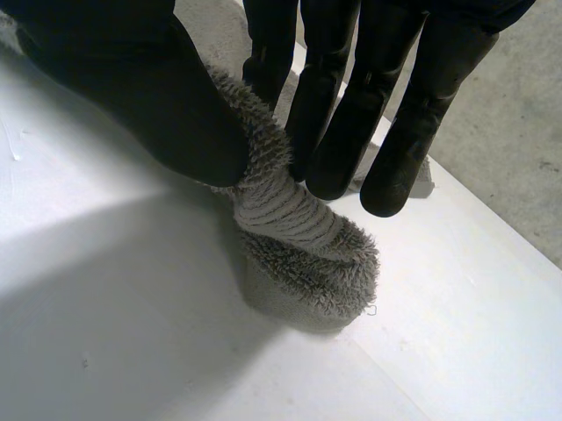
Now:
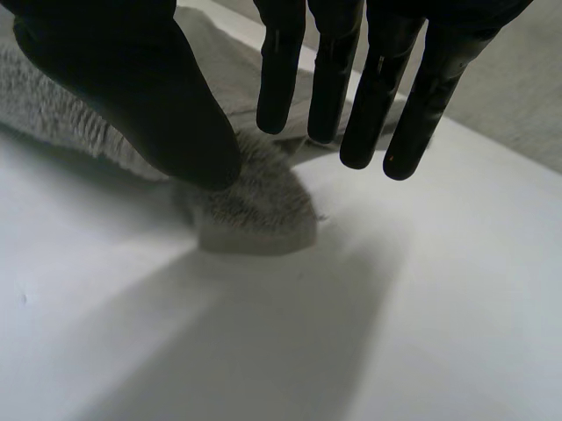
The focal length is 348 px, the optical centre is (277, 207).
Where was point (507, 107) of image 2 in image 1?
[490, 165]
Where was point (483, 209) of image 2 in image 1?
[471, 271]
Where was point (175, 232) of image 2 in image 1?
[224, 281]
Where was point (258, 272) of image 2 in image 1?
[302, 335]
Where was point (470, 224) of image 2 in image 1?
[463, 287]
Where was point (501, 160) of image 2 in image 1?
[480, 215]
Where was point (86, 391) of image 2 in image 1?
out of view
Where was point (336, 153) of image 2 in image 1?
[354, 193]
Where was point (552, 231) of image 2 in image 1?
[522, 299]
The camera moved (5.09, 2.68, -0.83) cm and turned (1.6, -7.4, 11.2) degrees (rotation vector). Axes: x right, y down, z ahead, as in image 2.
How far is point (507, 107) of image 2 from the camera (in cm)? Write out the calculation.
In image 1: (490, 165)
Lens distortion: small
With the camera's turn undone = (490, 165) rotated by (-1.6, 7.4, -11.2) degrees = (543, 123)
Parallax in x = 543 − 507 = 36 px
Pixels from centre = 543 − 277 = 266 px
Depth = (focal length × move right − pixels from centre × move ahead) ÷ parallax = (348 × 5.09 − 266 × (-0.83)) ÷ 36 = (1771.32 − (-220.78)) ÷ 36 = 1992.1 ÷ 36 = 55.3 cm
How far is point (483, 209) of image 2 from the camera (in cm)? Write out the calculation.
In image 1: (471, 271)
Lens distortion: small
With the camera's turn undone = (471, 271) rotated by (-1.6, 7.4, -11.2) degrees = (547, 240)
Parallax in x = 547 − 483 = 64 px
Pixels from centre = 547 − 277 = 270 px
Depth = (focal length × move right − pixels from centre × move ahead) ÷ parallax = (348 × 5.09 − 270 × (-0.83)) ÷ 64 = (1771.32 − (-224.1)) ÷ 64 = 1995.42 ÷ 64 = 31.2 cm
